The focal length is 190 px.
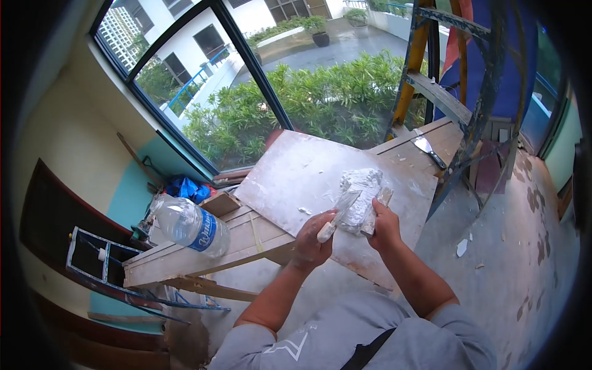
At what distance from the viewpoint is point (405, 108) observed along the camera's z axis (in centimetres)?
75.9

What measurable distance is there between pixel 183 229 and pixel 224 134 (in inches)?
70.61

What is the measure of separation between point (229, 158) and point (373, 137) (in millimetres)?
1708

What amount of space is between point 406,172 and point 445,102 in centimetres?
30.3

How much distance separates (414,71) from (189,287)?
4.816ft

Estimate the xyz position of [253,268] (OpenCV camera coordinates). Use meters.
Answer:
(-0.399, 0.710, 1.497)

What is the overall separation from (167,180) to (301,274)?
2.158 meters

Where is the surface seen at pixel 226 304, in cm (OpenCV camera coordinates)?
(-69.8, 111.6, 143.4)

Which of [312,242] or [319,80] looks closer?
[312,242]

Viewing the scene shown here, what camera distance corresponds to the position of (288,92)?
5.869ft

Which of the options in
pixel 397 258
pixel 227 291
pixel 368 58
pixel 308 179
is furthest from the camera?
pixel 368 58

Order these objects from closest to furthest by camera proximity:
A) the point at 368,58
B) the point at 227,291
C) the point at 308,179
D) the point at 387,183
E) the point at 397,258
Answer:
the point at 397,258 < the point at 387,183 < the point at 308,179 < the point at 227,291 < the point at 368,58

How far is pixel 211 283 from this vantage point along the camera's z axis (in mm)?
812

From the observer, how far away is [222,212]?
76.4 centimetres

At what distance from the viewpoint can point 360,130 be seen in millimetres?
1761

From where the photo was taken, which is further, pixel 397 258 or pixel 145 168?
pixel 145 168

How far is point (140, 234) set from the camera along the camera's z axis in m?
1.453

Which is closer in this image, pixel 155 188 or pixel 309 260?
pixel 309 260

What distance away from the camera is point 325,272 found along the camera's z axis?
52.44 inches

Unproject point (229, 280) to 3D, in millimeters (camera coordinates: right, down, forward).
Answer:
(-706, 940, 1628)

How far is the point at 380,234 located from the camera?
0.373m

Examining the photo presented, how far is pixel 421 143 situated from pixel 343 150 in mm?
347

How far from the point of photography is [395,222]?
36.8 centimetres
